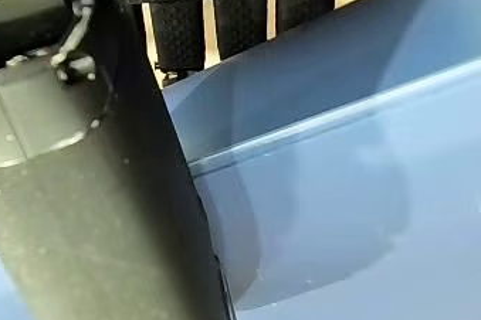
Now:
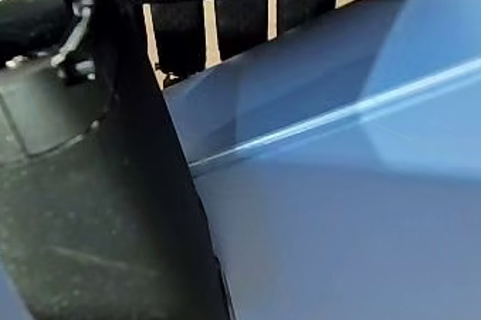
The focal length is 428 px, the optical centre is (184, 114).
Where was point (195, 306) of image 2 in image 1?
on the gripper
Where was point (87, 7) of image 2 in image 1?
on the gripper
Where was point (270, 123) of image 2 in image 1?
moved
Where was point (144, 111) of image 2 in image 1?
on the gripper
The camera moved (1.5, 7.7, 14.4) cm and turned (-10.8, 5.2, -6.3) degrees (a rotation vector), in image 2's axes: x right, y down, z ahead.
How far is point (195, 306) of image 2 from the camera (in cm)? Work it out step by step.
Match in image 1: it moves with the camera, so can't triangulate
Depth by eye ≈ 7.4 cm
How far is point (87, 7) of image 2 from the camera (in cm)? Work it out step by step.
Match in image 1: it moves with the camera, so can't triangulate
Depth by eye ≈ 6.0 cm
